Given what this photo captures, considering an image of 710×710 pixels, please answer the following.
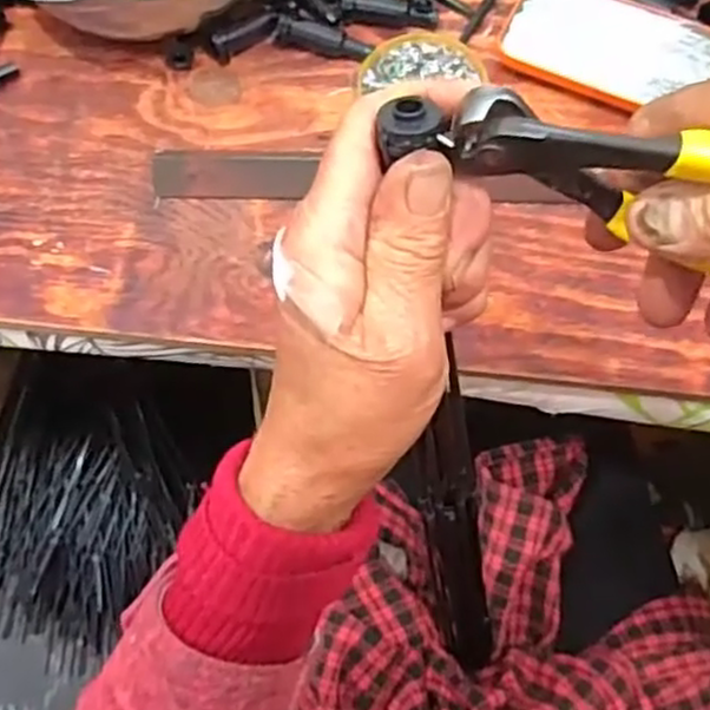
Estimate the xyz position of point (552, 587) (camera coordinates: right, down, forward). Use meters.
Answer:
(0.127, 0.145, 0.552)

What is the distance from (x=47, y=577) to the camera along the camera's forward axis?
107.6cm

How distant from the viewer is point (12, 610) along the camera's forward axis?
108.5 cm

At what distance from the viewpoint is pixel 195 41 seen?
21.88 inches

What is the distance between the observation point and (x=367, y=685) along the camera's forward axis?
51.5 centimetres

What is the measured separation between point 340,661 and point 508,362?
20.1 centimetres

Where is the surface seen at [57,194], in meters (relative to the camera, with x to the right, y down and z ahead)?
(-0.193, -0.107, 0.530)

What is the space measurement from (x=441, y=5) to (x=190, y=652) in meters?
0.452

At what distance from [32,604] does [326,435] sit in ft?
3.118

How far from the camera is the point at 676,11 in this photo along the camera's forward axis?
1.785 feet

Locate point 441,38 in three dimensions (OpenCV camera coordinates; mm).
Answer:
(60, -220, 551)

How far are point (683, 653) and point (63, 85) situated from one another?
554mm

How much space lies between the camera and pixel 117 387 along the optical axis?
1059 mm

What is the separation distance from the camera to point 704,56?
0.521 meters

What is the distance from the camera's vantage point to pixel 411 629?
21.20 inches

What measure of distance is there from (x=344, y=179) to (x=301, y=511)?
0.356 ft

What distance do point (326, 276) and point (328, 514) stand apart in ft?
0.273

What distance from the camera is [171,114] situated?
1.791 ft
